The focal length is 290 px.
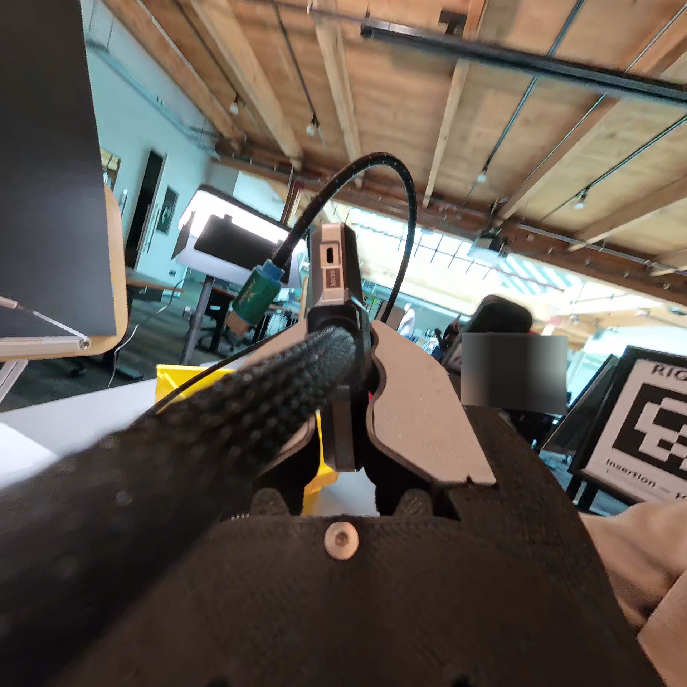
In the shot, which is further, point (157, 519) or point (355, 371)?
point (355, 371)

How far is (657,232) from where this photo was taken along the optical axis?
12.491 ft

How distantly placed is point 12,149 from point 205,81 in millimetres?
5709

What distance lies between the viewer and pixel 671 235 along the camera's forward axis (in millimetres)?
3752

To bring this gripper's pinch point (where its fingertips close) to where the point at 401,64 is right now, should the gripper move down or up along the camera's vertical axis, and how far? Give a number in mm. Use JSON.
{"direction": "up", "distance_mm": 2739}

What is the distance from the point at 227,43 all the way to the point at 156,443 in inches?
177.29

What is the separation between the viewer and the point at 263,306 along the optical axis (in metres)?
0.12

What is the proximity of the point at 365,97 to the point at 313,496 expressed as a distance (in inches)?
172.30

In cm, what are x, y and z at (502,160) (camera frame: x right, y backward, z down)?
(202.0, -366.1, -232.0)

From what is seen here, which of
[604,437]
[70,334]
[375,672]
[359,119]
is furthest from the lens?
[359,119]

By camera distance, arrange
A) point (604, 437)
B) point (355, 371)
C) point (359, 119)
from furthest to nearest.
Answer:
point (359, 119) → point (604, 437) → point (355, 371)

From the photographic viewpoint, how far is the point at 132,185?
4.52 metres

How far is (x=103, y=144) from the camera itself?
157.00 inches

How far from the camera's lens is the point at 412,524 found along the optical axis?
0.172 ft

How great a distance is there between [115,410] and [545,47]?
3511 mm

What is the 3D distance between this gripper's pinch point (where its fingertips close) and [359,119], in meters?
4.79

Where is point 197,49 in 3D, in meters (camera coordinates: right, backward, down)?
(-1.860, -3.667, -3.735)

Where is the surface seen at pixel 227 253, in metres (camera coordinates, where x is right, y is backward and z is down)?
(-0.203, -0.504, -0.157)

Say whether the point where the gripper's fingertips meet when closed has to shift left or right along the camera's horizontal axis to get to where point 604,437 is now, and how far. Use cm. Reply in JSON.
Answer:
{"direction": "right", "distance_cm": 56.3}

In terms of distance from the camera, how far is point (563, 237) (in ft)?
14.46

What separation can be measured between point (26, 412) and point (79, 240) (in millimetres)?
283

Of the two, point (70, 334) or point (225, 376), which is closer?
point (225, 376)

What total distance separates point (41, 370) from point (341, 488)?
7.575ft

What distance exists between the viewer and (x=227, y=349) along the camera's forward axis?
3830 millimetres

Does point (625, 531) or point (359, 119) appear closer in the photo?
point (625, 531)

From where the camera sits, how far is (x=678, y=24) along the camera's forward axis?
1786 mm

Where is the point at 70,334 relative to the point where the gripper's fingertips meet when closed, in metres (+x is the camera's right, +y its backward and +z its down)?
(-0.313, -0.187, -0.001)
